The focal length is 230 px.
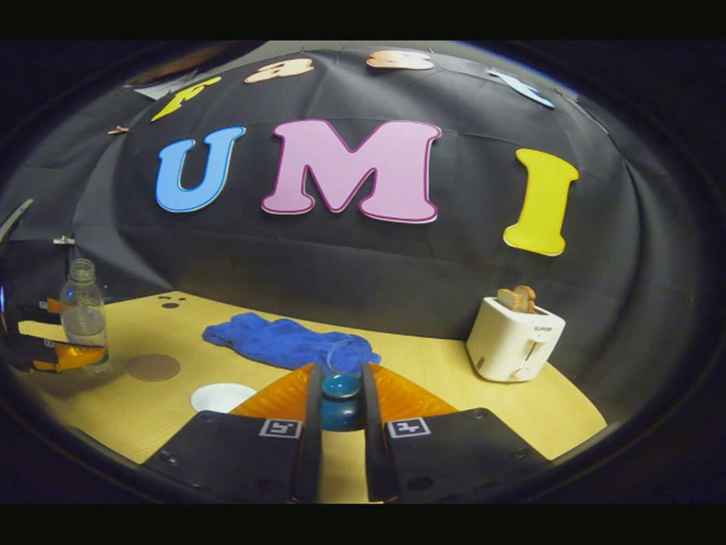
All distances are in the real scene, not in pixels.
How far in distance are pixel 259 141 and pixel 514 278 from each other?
69.9cm

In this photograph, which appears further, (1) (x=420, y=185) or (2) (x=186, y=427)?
(1) (x=420, y=185)

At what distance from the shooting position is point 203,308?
50.9 cm

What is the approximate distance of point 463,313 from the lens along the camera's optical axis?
0.49 meters

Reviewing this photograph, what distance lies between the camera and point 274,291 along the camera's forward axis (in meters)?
0.53

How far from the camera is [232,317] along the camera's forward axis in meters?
0.42

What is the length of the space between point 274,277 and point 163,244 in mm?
446

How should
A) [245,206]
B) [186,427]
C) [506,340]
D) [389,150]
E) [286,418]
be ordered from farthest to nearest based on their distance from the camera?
[245,206]
[389,150]
[506,340]
[286,418]
[186,427]

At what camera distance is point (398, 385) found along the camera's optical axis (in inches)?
4.21

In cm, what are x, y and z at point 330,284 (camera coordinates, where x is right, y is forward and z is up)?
(-7.1, 50.6, -2.9)

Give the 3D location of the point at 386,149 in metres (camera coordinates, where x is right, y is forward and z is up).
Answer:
(0.056, 0.398, 0.287)

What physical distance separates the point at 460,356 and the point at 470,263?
0.23 meters

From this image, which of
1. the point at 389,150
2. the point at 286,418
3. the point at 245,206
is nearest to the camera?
the point at 286,418

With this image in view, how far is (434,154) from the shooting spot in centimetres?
39.2

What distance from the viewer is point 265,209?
46.0 cm

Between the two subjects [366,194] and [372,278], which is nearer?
[366,194]

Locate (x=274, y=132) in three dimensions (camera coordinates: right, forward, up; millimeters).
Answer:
(-191, 397, 382)

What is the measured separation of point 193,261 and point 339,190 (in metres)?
0.48

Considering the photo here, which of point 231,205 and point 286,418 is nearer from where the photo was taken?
point 286,418

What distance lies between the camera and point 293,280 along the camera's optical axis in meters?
0.51

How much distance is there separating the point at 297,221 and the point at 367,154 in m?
0.22

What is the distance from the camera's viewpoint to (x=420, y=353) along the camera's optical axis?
17.44 inches

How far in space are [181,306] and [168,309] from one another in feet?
0.15
